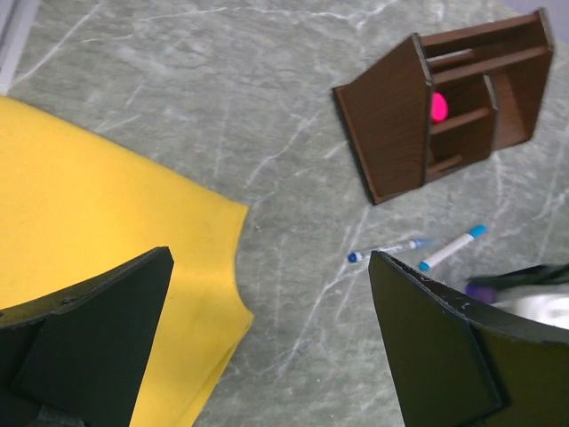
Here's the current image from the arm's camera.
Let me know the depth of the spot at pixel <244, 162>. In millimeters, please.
About 372 millimeters
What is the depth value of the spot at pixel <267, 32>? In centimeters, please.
About 39.3 centimeters
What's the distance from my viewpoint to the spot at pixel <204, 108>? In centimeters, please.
About 36.1 centimeters
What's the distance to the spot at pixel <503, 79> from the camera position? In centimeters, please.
About 39.9 centimeters
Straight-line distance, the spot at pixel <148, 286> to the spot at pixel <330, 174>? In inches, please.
About 12.2 inches
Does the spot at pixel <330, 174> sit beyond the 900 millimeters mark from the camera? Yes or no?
No
